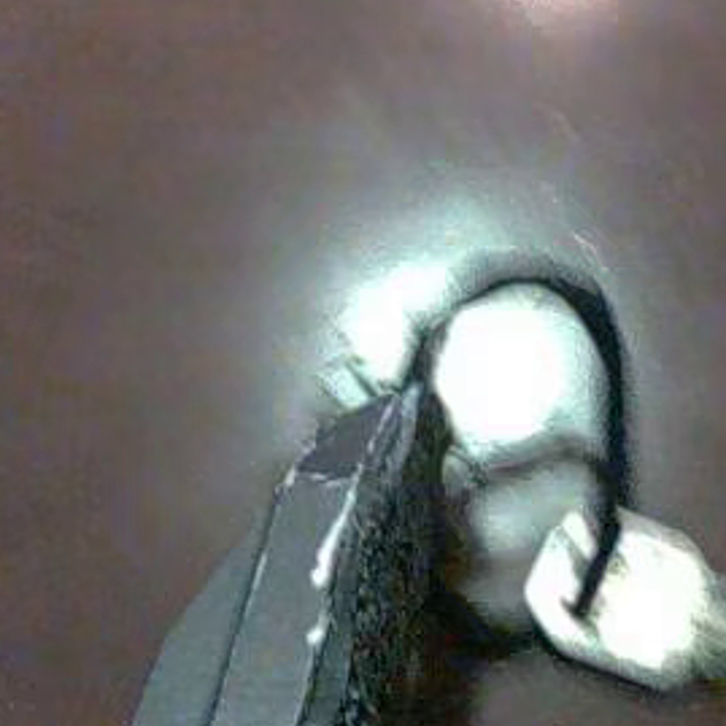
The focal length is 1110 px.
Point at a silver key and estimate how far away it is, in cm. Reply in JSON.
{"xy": [670, 624], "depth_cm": 12.1}
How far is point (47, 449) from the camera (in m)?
0.14
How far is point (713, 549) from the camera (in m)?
0.13
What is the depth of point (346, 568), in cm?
8.0
